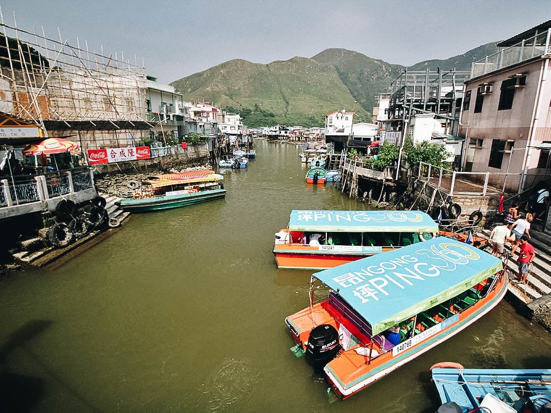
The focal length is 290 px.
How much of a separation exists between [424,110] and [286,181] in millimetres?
16352

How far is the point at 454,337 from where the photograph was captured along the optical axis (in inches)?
345

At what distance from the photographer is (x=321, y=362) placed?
719 centimetres

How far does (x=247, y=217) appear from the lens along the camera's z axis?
2135cm

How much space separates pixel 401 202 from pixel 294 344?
52.1 ft

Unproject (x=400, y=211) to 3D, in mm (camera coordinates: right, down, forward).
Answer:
(5928, 236, 13489)

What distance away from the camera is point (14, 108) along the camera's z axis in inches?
939

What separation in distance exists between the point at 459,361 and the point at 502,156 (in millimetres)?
13220

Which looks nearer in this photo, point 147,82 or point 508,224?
point 508,224

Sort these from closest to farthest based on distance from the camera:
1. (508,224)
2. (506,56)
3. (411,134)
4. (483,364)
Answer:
(483,364), (508,224), (506,56), (411,134)

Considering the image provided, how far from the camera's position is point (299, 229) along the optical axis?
12.3m

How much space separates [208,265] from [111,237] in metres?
7.06

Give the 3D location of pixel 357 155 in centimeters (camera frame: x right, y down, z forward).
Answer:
(866, -533, 3013)

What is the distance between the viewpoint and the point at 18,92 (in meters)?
21.6

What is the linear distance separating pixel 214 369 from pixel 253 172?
35.8m

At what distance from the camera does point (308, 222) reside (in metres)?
12.6

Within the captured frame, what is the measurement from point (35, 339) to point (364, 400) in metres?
9.92

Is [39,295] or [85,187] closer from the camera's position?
[39,295]

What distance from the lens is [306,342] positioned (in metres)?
7.49

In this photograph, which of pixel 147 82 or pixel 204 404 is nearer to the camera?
pixel 204 404

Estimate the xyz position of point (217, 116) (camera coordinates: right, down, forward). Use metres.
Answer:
(-15.69, -24.64, 80.30)

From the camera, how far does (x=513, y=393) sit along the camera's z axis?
5945mm

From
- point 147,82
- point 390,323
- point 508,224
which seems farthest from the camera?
point 147,82
